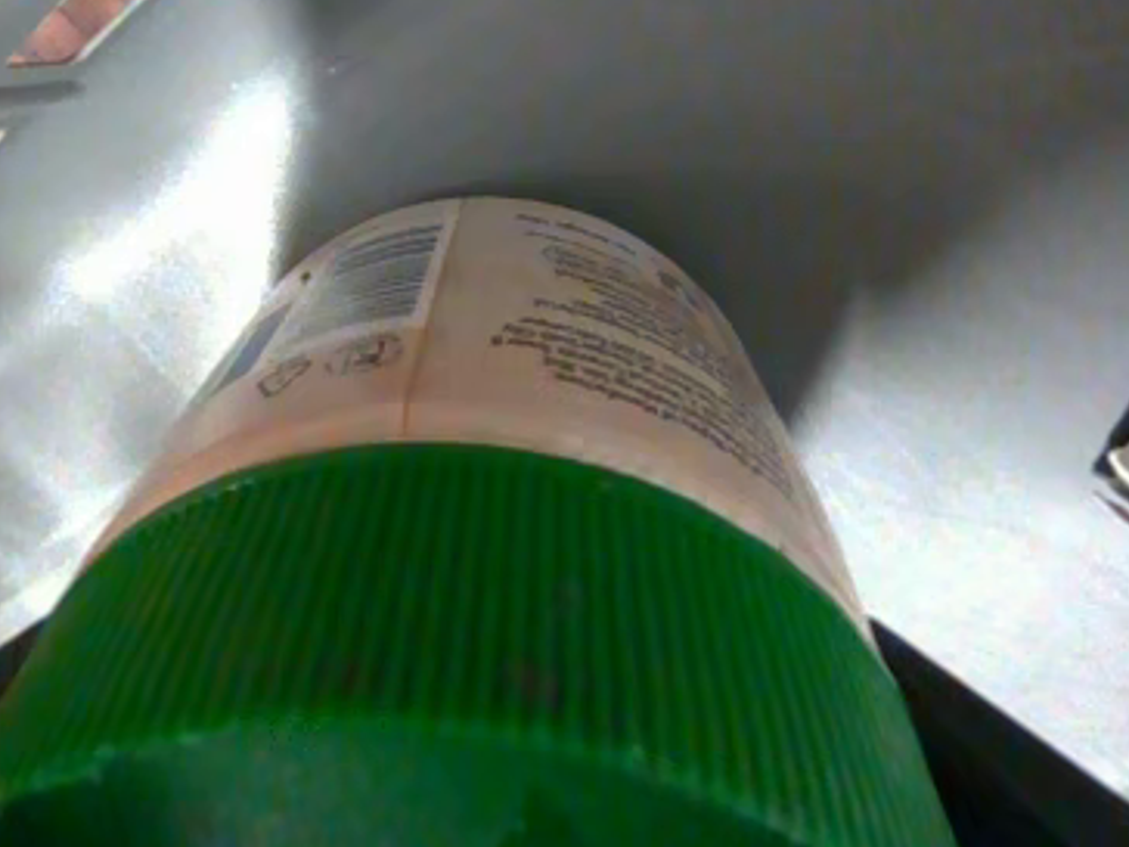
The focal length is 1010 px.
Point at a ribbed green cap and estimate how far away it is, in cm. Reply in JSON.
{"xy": [429, 656], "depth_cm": 5.5}
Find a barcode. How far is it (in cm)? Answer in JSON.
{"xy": [367, 286], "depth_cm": 9.8}
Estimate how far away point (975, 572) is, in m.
0.133
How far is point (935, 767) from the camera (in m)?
0.068
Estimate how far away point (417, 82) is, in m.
0.116
